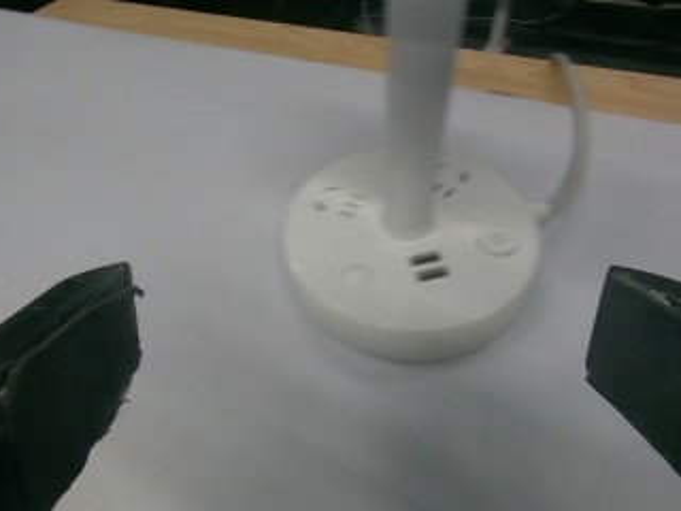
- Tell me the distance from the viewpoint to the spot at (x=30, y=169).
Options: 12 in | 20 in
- 12 in
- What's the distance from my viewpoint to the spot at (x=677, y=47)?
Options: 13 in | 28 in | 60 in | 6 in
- 60 in
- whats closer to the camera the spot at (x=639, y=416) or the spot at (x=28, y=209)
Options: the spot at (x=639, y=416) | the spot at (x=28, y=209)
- the spot at (x=639, y=416)
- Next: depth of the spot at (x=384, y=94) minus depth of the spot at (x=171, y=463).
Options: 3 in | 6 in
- 6 in
